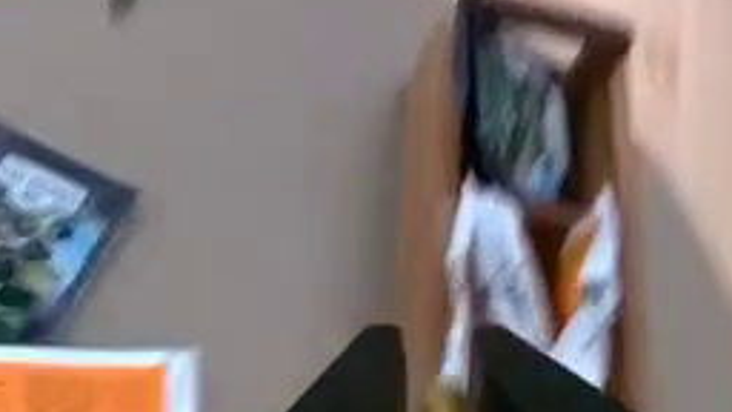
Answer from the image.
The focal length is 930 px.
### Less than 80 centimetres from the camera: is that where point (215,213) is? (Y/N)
Y.

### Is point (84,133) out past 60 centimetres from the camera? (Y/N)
N.

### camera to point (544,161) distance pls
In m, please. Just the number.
0.327

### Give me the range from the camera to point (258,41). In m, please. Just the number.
0.391

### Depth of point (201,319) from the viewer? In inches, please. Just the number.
12.9

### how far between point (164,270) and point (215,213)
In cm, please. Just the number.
3.1

